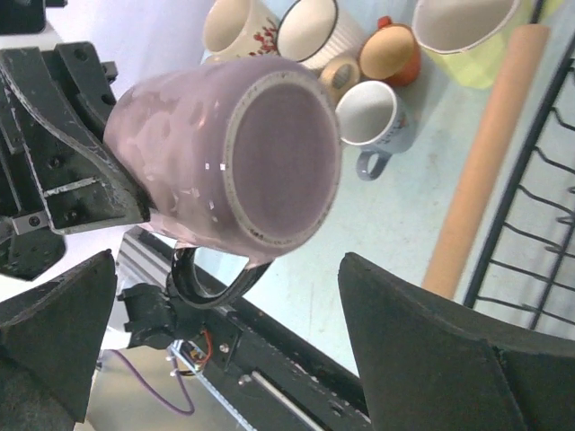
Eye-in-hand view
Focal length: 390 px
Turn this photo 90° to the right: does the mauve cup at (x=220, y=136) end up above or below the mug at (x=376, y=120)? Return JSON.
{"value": "above"}

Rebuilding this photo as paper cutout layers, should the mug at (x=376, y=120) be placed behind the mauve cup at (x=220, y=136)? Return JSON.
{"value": "yes"}

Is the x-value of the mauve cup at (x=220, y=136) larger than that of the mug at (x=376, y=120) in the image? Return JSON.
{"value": "no"}

